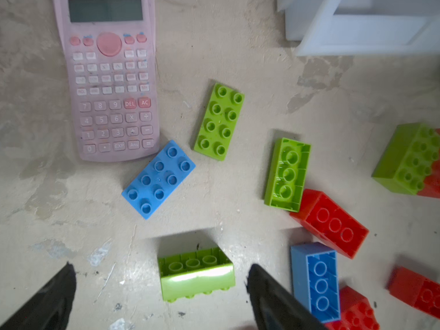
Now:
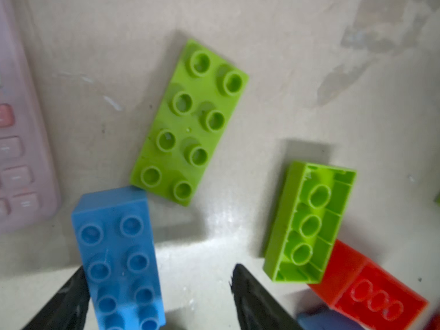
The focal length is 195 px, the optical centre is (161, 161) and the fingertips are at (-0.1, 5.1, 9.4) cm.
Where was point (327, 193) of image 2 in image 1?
[297, 157]
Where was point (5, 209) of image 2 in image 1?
[138, 145]
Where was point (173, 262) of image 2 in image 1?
[211, 194]
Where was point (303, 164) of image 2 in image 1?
[281, 138]
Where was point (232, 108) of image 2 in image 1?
[240, 110]
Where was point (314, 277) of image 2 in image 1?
[294, 208]
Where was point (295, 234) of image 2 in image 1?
[280, 180]
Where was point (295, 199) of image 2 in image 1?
[278, 159]
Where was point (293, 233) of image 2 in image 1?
[279, 179]
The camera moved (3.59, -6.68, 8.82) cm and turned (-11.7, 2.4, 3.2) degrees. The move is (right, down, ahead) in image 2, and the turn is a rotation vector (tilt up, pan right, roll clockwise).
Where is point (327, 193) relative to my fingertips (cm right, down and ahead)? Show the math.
Match in image 1: (297, 157)
Lens distortion: small
Without the rotation = (297, 157) rotated by (11.7, -2.4, -3.2) degrees = (287, 110)
Disparity in y = 110 - 193 = -83 px
Pixels from centre = 110 - 161 = -51 px
Depth = (focal length * move down - pixels from centre * move ahead) / disparity = (195 * (-6.68) - (-51) * 8.82) / (-83) = (-1302.6 - (-449.82)) / (-83) = -852.78 / (-83) = 10.3 cm
Right of the camera = (x - centre x) * depth / focal length = (327 - 161) * 10.3 / 195 = 8.8 cm
Down from the camera = (y - centre y) * depth / focal length = (193 - 161) * 10.3 / 195 = 1.7 cm
Offset = (right, down, depth) - fingertips = (8.8, 1.7, 10.3) - (-0.1, 5.1, 9.4) = (8.9, -3.4, 0.9) cm
Between the fingers? no
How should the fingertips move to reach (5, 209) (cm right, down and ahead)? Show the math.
Match in image 1: (138, 145)
Lens distortion: small
Without the rotation = (138, 145) rotated by (11.7, -2.4, -3.2) degrees = (127, 105)
Disparity in x = 127 - 5 = 122 px
Pixels from centre = 127 - 161 = -34 px
Depth = (focal length * move right - pixels from centre * move ahead) / disparity = (195 * 3.59 - (-34) * 8.82) / 122 = (700.05 - (-299.88)) / 122 = 999.93 / 122 = 8.2 cm
Right of the camera = (x - centre x) * depth / focal length = (5 - 161) * 8.2 / 195 = -6.6 cm
Down from the camera = (y - centre y) * depth / focal length = (209 - 161) * 8.2 / 195 = 2.0 cm
Offset = (right, down, depth) - fingertips = (-6.6, 2.0, 8.2) - (-0.1, 5.1, 9.4) = (-6.5, -3.1, -1.2) cm
Between the fingers? no
